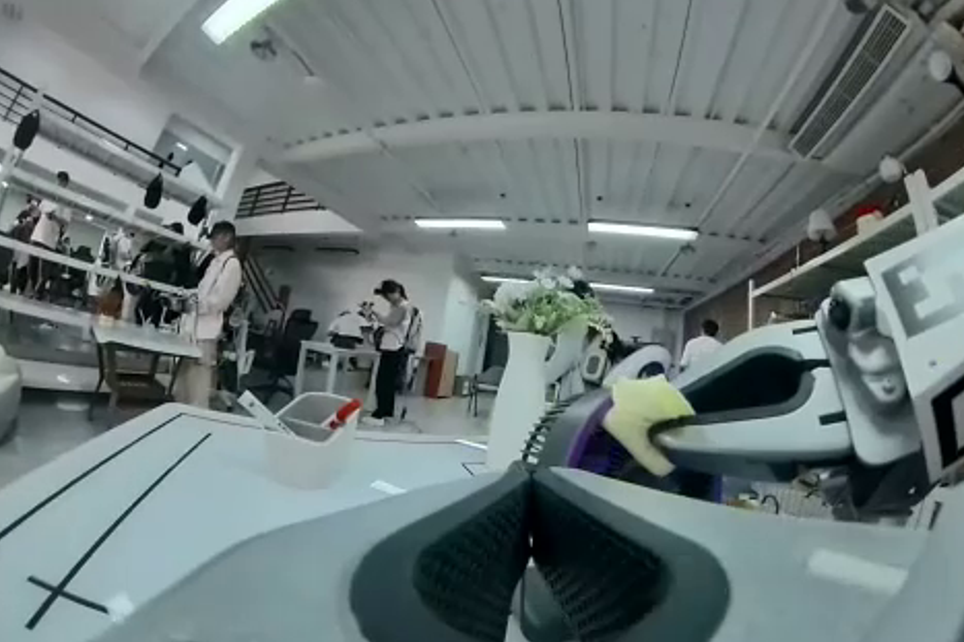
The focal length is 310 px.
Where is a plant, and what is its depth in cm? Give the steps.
Location: (554, 300)
Opposite edges: (490, 301), (595, 301)
Span in the image = 595 − 490 = 105 px
True span ≈ 18.4 cm
Distance from the camera = focal length × true span ÷ span in the image = 310 × 18.4 ÷ 105 = 54.3 cm
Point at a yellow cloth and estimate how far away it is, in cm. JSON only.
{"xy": [640, 403], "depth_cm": 16.9}
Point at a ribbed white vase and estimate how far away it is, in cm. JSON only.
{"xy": [521, 395], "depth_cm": 50.8}
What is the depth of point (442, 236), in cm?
496.1
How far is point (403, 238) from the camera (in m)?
5.02
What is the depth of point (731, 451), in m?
0.13
